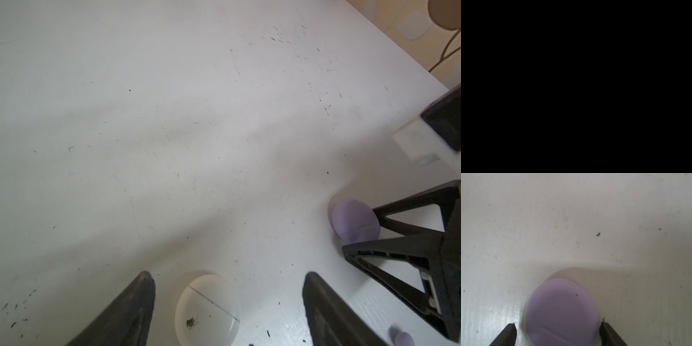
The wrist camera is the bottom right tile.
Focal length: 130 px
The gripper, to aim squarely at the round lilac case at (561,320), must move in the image up.
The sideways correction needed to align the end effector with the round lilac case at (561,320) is four millimetres right.
